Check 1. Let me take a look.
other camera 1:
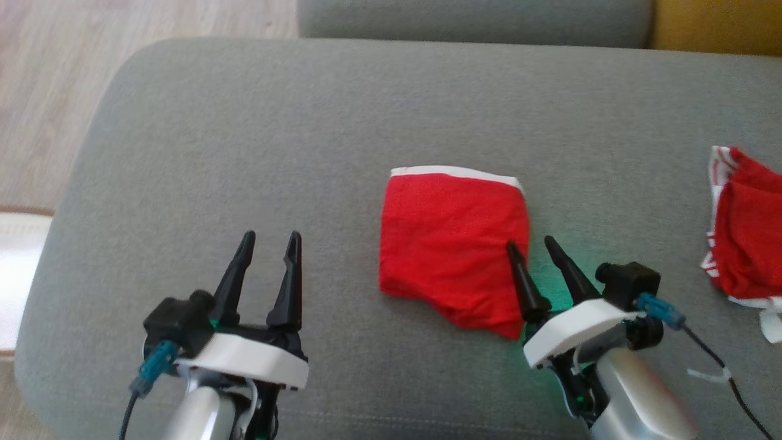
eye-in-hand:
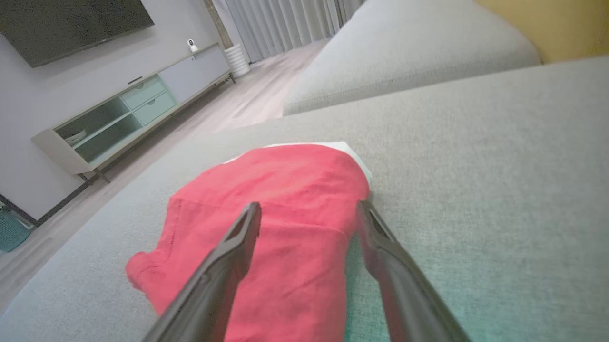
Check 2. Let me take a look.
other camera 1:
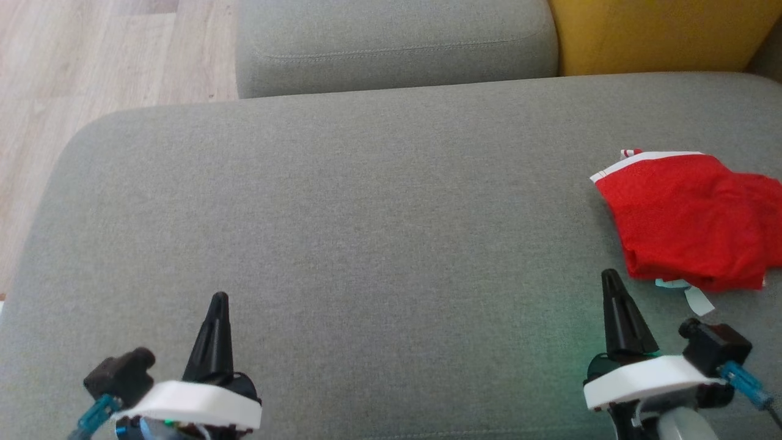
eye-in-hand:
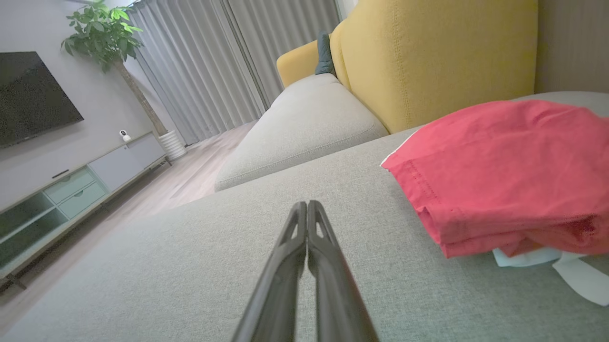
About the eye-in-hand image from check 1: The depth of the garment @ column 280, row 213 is 5.5 inches.
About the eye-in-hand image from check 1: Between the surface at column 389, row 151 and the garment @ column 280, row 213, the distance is 5.2 inches.
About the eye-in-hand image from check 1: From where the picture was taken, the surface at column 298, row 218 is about 5.3 inches away.
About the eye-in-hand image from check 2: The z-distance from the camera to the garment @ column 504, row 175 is 6.4 inches.
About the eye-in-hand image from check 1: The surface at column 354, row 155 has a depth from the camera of 7.0 inches.
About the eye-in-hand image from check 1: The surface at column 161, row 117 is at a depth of 84.4 inches.
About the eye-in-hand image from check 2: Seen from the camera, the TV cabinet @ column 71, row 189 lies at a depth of 74.4 inches.
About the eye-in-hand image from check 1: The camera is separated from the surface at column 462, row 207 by 5.9 inches.
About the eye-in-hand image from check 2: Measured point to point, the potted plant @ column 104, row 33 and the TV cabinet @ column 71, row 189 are 77.9 inches apart.
